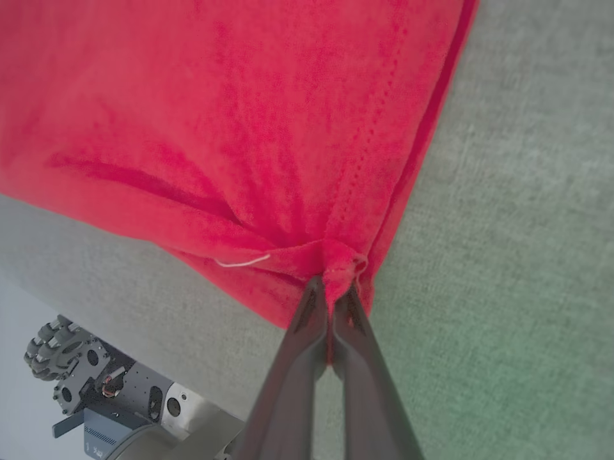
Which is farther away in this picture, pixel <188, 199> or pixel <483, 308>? pixel <188, 199>
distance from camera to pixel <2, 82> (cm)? 16.1 centimeters
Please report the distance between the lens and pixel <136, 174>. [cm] 13.4 centimeters
